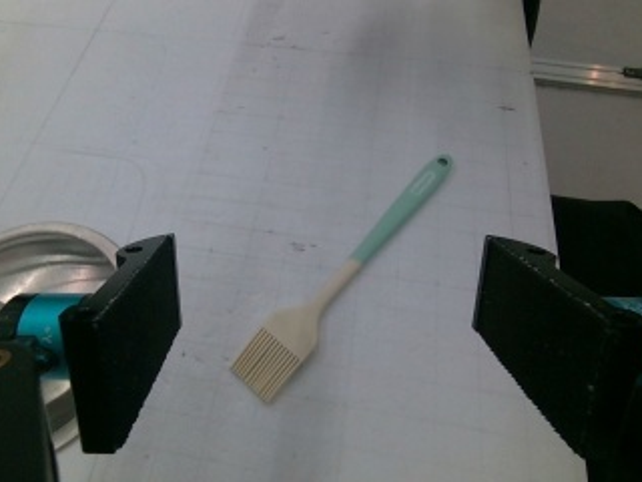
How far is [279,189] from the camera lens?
0.983 ft

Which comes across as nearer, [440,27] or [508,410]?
[508,410]

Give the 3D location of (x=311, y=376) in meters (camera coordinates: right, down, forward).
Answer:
(-0.005, 0.076, 0.244)

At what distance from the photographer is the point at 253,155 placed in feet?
1.023

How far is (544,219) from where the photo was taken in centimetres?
29.7

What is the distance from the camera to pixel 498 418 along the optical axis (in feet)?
0.785

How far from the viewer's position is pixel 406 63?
36.1 centimetres

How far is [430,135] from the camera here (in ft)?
1.071

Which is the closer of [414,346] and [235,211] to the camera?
[414,346]

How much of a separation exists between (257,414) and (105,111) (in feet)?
0.833

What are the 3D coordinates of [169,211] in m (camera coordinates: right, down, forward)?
(-0.103, -0.020, 0.287)

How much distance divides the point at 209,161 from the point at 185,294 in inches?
3.97

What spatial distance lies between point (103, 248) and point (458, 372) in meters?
0.227

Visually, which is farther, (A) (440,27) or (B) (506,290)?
(A) (440,27)

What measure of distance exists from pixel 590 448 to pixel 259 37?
0.375 metres

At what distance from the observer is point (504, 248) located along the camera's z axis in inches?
3.82

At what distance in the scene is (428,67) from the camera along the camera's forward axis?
36.0 centimetres
